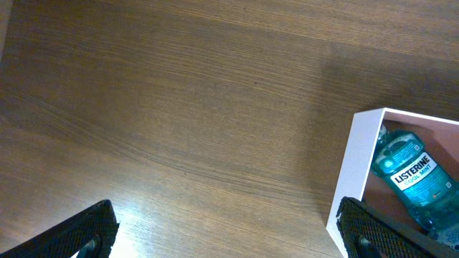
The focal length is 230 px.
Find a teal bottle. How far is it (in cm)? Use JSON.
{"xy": [414, 175], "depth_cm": 31.7}
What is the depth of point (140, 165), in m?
0.42
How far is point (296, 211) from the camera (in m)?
0.38
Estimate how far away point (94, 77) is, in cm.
43.9
